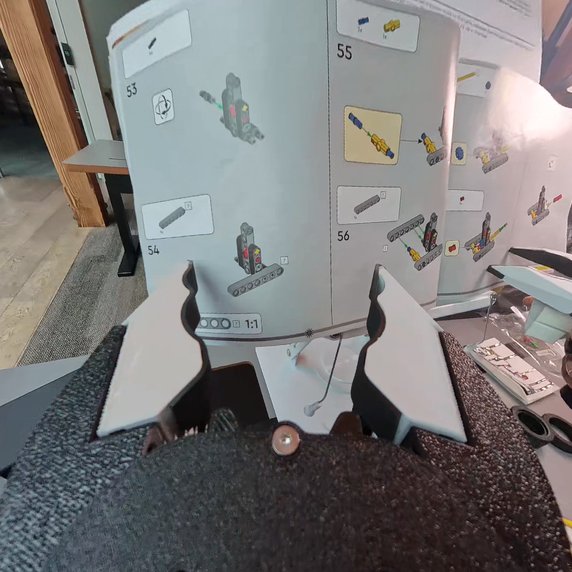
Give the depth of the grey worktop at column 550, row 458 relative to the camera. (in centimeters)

About 28.6 cm.

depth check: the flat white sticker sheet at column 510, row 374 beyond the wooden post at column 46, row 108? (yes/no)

No.

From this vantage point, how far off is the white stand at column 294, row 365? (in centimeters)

About 33.7 cm.

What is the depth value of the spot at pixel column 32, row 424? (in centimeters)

About 22.3 cm.

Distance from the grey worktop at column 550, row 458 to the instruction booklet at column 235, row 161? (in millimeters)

About 467 mm.

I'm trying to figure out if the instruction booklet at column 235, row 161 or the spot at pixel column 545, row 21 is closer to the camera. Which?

The instruction booklet at column 235, row 161.

